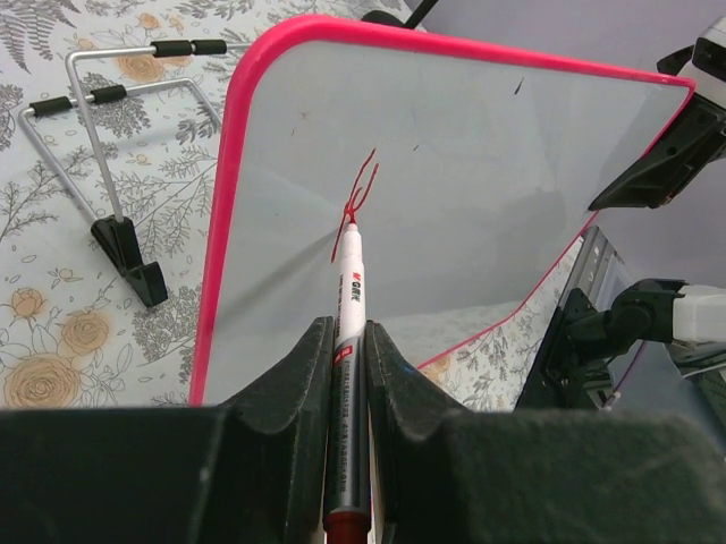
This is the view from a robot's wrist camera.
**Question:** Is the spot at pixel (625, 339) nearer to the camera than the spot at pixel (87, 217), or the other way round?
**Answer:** the spot at pixel (87, 217)

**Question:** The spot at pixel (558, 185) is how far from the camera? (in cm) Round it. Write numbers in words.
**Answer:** thirty-three centimetres

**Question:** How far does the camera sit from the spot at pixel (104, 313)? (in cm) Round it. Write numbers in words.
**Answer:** thirty-one centimetres

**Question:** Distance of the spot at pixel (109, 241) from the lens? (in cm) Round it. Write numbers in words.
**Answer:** thirty-one centimetres

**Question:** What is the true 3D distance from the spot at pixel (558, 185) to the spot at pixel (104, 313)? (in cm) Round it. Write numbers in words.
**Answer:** thirty-four centimetres

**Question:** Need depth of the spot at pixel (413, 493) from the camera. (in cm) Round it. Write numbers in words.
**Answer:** five centimetres

